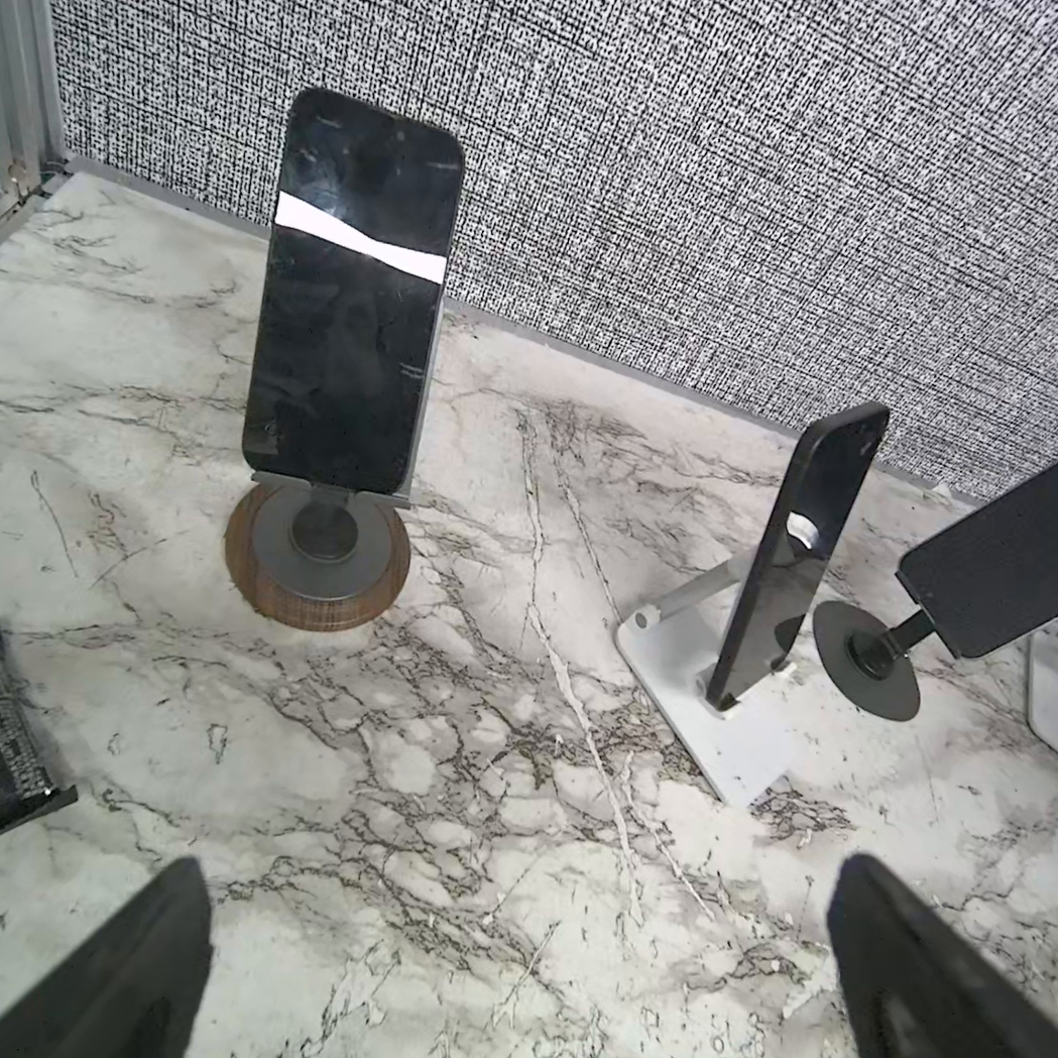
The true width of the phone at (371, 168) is 0.07 metres.
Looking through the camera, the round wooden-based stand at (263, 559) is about 0.33 metres away.
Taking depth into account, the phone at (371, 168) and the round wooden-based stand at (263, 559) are 0.18 metres apart.
